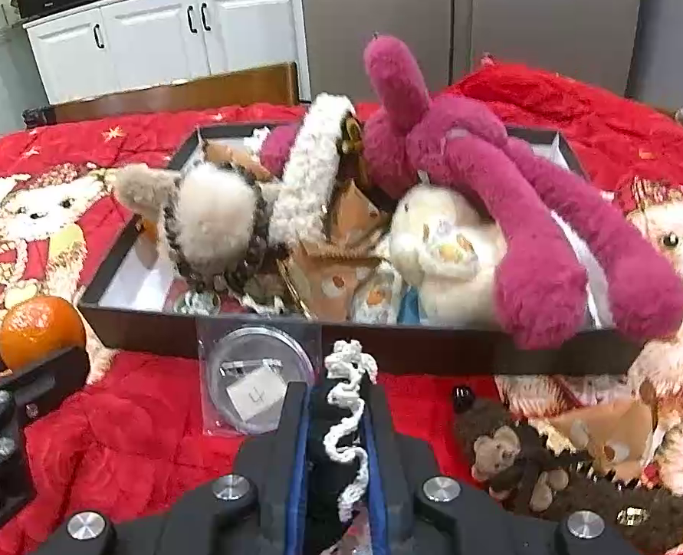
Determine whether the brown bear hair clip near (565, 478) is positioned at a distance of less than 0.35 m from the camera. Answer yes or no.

Yes

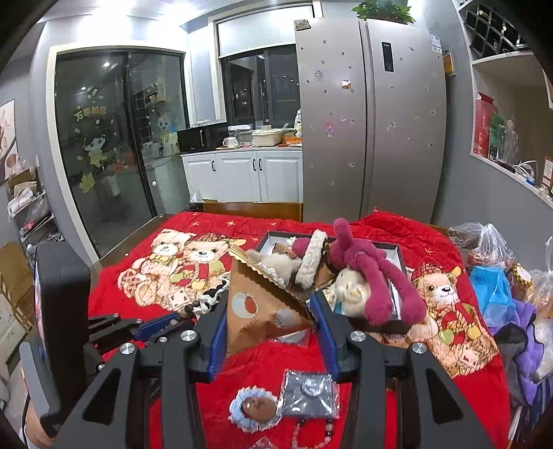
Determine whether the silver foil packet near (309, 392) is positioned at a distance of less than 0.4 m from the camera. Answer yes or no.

Yes

